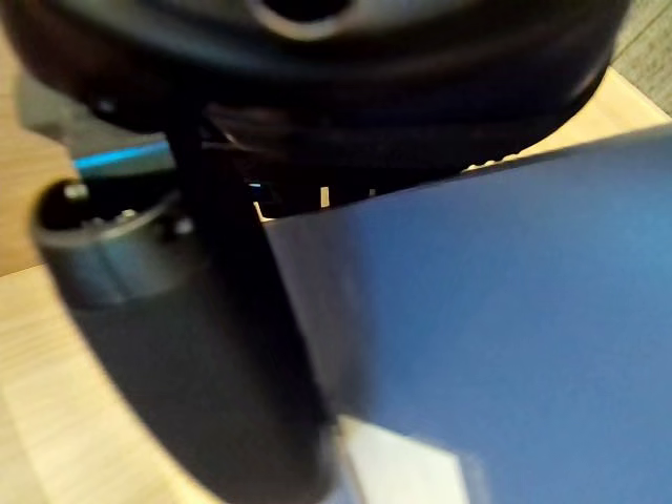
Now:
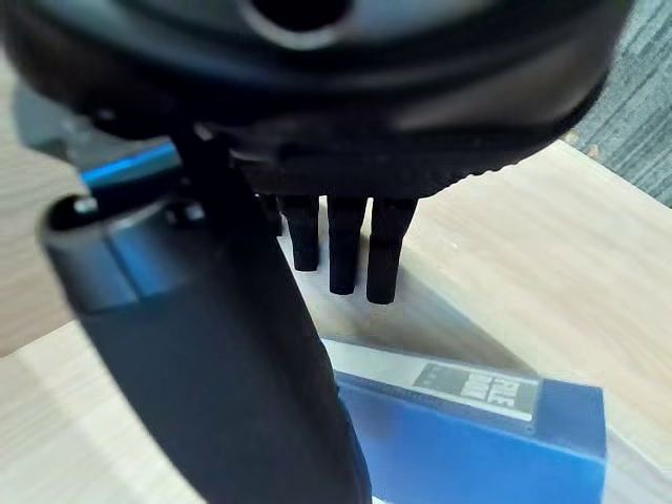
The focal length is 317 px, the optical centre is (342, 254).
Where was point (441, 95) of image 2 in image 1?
on the gripper
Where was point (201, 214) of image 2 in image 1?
on the gripper
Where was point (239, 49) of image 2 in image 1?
on the gripper
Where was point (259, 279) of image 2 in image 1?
on the gripper
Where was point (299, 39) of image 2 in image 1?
moved
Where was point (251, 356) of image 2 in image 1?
on the gripper
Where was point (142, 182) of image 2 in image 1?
on the gripper
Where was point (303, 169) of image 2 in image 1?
on the gripper
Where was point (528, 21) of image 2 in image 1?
on the gripper
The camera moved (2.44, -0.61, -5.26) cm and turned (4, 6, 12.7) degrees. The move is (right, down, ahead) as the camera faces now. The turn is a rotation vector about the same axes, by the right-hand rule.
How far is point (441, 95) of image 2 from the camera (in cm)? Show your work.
In image 1: it moves with the camera, so can't triangulate
Depth by eye ≈ 5.5 cm
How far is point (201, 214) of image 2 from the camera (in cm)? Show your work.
In image 1: it moves with the camera, so can't triangulate
Depth by eye ≈ 4.8 cm
